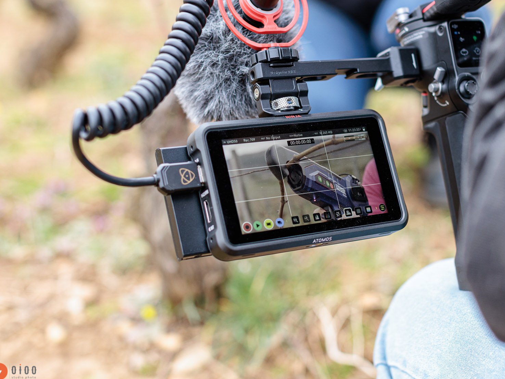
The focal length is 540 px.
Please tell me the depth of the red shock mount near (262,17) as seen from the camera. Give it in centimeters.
37.9 centimeters
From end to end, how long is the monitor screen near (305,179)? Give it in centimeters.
12.0 centimeters
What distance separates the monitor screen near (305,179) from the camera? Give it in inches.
14.7 inches
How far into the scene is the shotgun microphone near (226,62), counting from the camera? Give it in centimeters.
39.0 centimeters
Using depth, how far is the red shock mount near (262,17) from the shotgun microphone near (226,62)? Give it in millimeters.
41 millimeters
